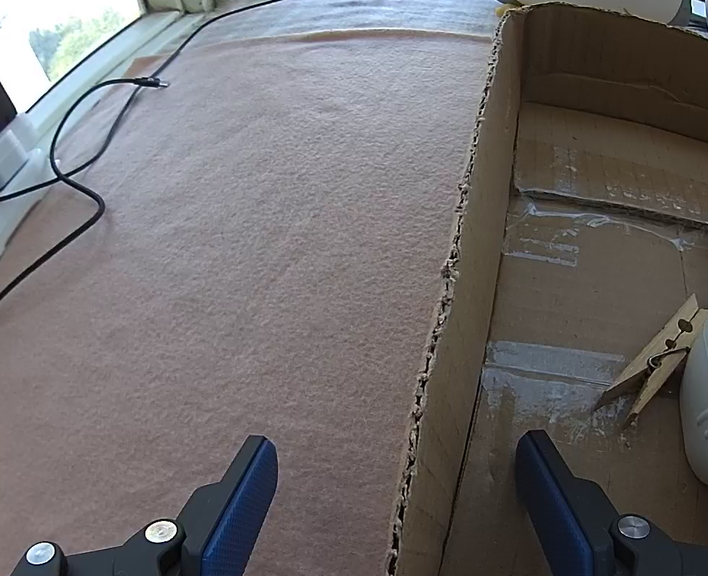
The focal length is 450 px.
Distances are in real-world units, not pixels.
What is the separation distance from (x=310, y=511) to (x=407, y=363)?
5.8 centimetres

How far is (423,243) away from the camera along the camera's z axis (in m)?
0.173

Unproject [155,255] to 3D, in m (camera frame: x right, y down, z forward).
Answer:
(-0.097, -0.017, 0.199)

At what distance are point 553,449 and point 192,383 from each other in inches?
4.93

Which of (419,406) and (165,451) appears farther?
(165,451)

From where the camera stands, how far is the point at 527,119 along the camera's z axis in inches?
7.95

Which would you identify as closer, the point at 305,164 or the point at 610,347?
the point at 610,347

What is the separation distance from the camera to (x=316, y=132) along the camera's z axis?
23.1cm

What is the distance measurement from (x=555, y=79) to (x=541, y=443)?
19.3 centimetres

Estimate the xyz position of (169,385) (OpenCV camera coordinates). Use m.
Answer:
(-0.072, 0.036, 0.157)

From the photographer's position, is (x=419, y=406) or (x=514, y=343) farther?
(x=514, y=343)

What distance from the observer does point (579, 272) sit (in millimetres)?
149

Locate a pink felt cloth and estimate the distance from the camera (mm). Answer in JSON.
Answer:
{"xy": [232, 250], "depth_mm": 190}

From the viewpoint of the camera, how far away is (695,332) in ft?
0.372

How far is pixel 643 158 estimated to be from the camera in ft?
0.581

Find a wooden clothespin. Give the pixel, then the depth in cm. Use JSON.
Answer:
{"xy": [659, 362], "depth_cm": 11.0}

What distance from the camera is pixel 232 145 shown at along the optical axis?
240 millimetres

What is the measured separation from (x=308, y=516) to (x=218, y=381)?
59 millimetres

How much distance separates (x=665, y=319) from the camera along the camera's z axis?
131 mm
